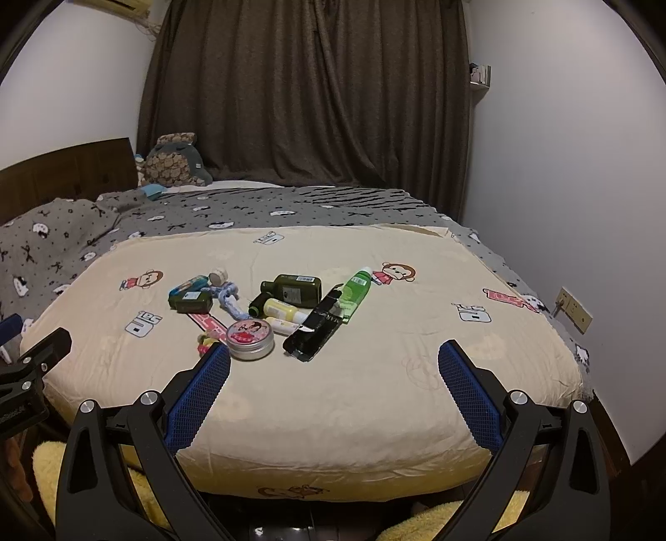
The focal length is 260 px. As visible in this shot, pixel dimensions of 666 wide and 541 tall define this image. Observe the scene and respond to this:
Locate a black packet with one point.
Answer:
[314,329]

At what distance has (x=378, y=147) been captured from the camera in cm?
163.8

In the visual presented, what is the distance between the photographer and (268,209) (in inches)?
37.72

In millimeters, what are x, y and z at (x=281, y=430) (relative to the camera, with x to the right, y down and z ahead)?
(-56, 174, 244)

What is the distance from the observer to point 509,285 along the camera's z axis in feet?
1.654

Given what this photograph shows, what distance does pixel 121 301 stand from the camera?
40.9 centimetres

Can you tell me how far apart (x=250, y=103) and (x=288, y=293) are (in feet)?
5.350

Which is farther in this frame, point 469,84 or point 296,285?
point 469,84

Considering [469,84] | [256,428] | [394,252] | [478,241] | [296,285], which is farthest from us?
[469,84]

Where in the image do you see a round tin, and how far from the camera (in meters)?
(251, 339), 0.324 meters

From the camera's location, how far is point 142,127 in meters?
1.351

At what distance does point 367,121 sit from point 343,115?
207 millimetres

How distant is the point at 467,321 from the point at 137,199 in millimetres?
1575

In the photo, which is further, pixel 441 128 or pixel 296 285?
pixel 441 128

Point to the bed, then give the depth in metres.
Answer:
[375, 395], 0.280 metres

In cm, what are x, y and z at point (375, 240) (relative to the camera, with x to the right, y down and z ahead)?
(12.3, -9.5, 71.1)

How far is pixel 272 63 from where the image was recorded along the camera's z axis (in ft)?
4.178

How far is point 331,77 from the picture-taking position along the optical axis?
4.310ft

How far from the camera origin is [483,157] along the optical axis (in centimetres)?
155.0

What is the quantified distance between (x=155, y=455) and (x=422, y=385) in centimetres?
31.0
